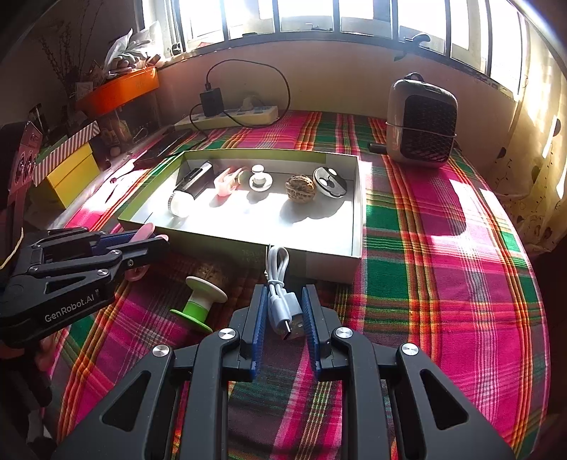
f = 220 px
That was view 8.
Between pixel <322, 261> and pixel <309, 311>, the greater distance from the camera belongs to pixel <322, 261>.
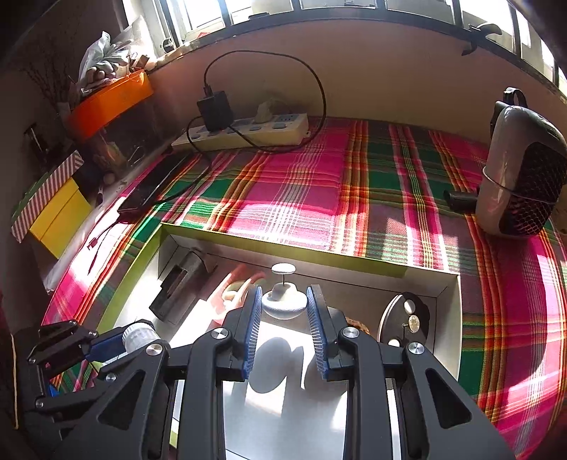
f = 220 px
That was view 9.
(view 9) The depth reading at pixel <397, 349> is 6.9 centimetres.
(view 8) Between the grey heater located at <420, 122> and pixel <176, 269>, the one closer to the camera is pixel <176, 269>.
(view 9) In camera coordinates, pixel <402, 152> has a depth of 25.5 centimetres.
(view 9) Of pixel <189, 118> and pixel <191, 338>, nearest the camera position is pixel <191, 338>.
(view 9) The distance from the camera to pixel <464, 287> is 12.7 centimetres.
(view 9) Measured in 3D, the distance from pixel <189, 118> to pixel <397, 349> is 57.4 centimetres.
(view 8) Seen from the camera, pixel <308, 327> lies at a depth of 8.9 centimetres.
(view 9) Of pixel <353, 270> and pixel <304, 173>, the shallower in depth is pixel <353, 270>.
